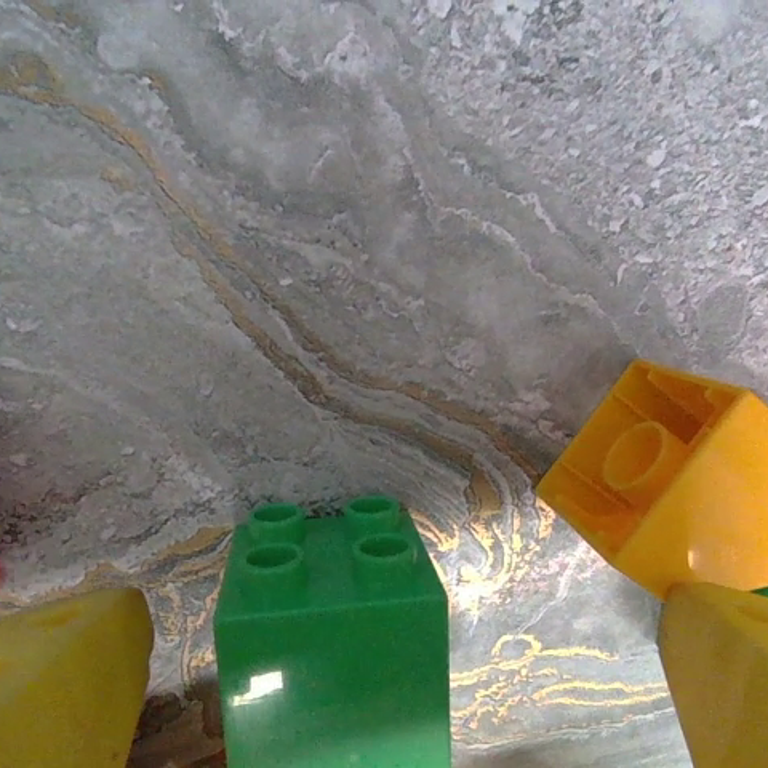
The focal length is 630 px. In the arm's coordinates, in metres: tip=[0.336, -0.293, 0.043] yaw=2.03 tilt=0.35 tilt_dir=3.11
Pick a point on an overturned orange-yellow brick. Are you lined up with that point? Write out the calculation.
Overturned orange-yellow brick: at (700, 487)
Where the gripper would land: (402, 621)
Error right in the image ≈ 0.042 m
Error up in the image ≈ 0.020 m
Image right, in the arm's axes = (cos(yaw), sin(yaw)) = (cos(2.03), sin(2.03)) = (-0.443, 0.896)
Image up, in the arm's axes = (-sin(yaw), cos(yaw)) = (-0.896, -0.443)
Move = error right · image right + error up · image up = 0.042 · (-0.443, 0.896) + 0.020 · (-0.896, -0.443) = (-0.037, 0.029) m
New position = tip + move = (0.336, -0.293) + (-0.037, 0.029) = (0.299, -0.264) m
Distance to move = √((-0.037)² + 0.029²) = 0.047 m
Lined up (within 0.02 m)? 0.047 ≥ 0.02, so no
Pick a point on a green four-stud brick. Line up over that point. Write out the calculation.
Green four-stud brick: at (333, 632)
Where the gripper would land: (402, 621)
Error right in the image ≈ -0.011 m
Error up in the image ≈ 0.003 m
Image right, in the arm's axes = (cos(yaw), sin(yaw)) = (cos(2.03), sin(2.03)) = (-0.443, 0.896)
Image up, in the arm's axes = (-sin(yaw), cos(yaw)) = (-0.896, -0.443)
Move = error right · image right + error up · image up = -0.011 · (-0.443, 0.896) + 0.003 · (-0.896, -0.443) = (0.002, -0.011) m
New position = tip + move = (0.336, -0.293) + (0.002, -0.011) = (0.338, -0.304) m
Distance to move = √(0.002² + (-0.011)²) = 0.011 m
Lined up already (within 0.02 m)? 0.011 < 0.02, so yes
